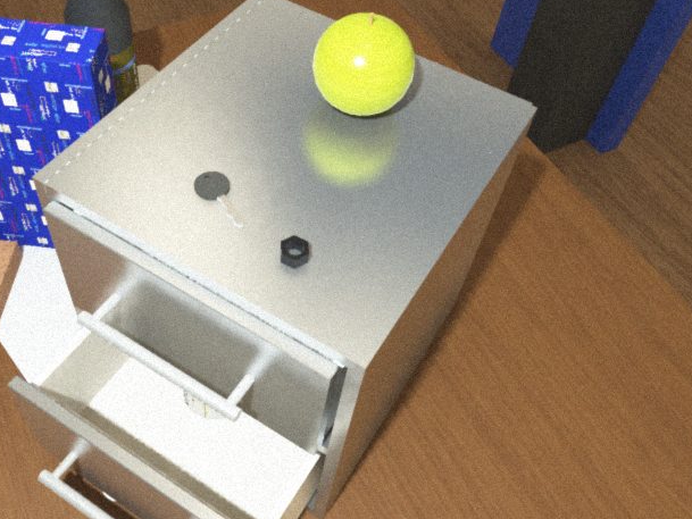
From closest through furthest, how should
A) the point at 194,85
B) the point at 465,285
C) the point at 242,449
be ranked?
1. the point at 194,85
2. the point at 242,449
3. the point at 465,285

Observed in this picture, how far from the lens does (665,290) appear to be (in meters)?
0.926

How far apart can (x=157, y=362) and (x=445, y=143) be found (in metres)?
0.285

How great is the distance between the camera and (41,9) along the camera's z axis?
6.969 feet

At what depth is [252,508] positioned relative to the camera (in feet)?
2.252

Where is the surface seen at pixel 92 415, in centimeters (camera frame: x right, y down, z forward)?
(-25.5, 15.7, 72.1)

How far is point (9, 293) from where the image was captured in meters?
0.808

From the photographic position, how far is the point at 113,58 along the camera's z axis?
852 mm

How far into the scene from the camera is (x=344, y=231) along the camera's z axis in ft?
1.745

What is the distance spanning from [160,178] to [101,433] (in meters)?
0.213

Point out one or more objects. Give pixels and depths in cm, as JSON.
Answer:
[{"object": "nut", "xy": [294, 245], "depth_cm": 51.3}, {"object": "key", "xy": [217, 192], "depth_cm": 53.6}]

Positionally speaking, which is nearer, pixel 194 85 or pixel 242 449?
pixel 194 85

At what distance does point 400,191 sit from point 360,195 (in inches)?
1.23

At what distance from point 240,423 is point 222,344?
0.237m

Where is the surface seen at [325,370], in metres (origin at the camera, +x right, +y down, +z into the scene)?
(-0.013, 0.072, 0.476)

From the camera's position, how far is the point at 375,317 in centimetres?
49.0

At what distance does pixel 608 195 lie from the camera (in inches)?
75.10
